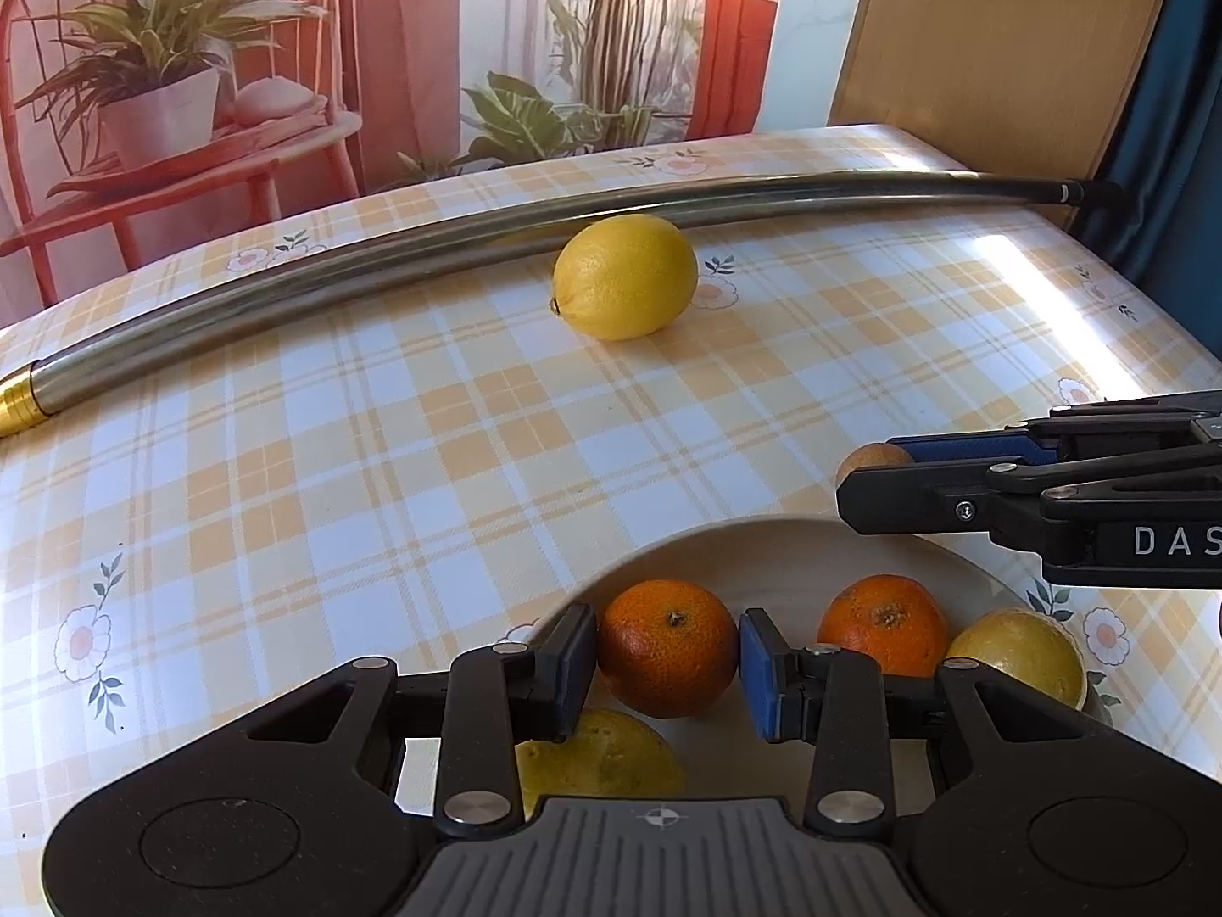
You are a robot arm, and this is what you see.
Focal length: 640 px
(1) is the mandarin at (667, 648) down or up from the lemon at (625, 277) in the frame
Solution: Down.
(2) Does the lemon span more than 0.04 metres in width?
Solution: Yes.
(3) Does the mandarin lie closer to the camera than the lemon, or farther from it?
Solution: Closer.
